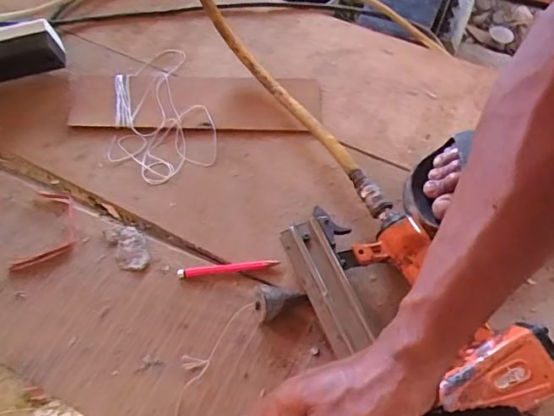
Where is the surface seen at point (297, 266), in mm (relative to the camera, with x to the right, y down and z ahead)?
(20, 56, 473)

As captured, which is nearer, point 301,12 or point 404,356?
point 404,356

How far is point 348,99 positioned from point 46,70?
0.384 meters

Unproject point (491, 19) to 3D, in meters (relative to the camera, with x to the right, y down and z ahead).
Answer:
(0.844, -0.744, 1.943)

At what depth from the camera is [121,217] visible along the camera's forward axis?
539mm

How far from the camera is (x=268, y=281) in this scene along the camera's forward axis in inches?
19.71

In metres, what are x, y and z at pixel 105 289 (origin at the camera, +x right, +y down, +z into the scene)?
(-0.174, 0.082, 0.499)

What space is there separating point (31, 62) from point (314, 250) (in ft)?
1.393

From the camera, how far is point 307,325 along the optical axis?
1.553ft

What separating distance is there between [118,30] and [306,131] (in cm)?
31.2

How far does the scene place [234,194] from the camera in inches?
21.65

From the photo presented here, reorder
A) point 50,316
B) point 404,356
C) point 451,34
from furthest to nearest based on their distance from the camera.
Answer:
1. point 451,34
2. point 50,316
3. point 404,356

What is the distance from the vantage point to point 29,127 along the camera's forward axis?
0.596 metres

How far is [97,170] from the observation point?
566mm

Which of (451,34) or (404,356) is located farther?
(451,34)

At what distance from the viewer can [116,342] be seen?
1.546 ft

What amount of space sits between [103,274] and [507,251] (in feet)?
1.255

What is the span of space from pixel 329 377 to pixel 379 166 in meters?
0.301

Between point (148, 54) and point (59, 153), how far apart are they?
18.3 centimetres

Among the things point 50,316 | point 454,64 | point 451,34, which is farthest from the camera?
point 451,34

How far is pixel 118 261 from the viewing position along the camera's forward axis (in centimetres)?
51.2

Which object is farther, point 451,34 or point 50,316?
point 451,34

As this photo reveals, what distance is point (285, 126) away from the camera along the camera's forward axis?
584 millimetres
